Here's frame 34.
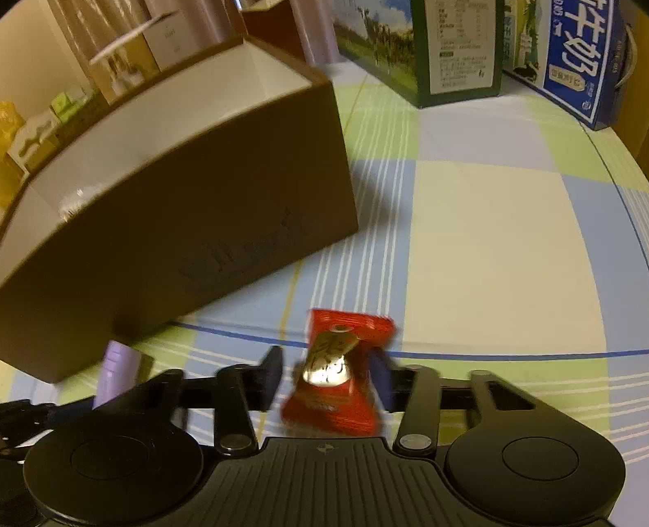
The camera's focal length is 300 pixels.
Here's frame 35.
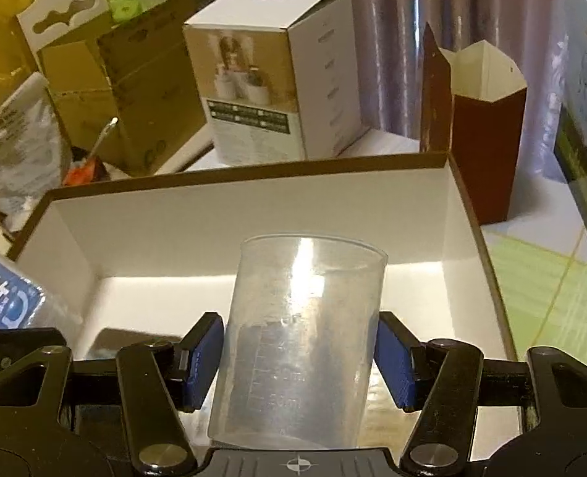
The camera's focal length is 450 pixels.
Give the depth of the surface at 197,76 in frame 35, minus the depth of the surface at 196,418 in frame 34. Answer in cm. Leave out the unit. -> 31.0
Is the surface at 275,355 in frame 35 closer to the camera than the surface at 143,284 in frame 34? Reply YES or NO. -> YES
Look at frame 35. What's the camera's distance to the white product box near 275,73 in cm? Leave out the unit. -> 42.0
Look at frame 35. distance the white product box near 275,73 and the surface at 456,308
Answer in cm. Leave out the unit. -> 26.7
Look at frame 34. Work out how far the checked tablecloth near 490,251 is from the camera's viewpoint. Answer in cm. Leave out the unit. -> 19.4
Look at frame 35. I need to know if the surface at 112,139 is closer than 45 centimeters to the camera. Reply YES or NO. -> NO
